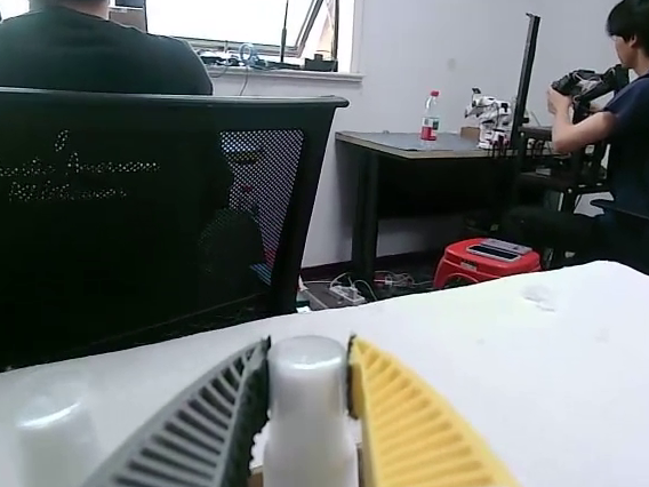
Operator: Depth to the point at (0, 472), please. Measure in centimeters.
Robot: I'd say 29.7 cm.
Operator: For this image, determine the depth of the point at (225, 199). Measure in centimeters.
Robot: About 58.4 cm.
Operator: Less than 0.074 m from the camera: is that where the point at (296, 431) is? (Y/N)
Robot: N.
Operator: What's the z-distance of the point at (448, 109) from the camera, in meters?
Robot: Its depth is about 2.548 m.
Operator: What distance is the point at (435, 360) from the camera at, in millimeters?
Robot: Looks like 417 mm.
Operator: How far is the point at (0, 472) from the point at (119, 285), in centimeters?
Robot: About 29.3 cm, straight-line.
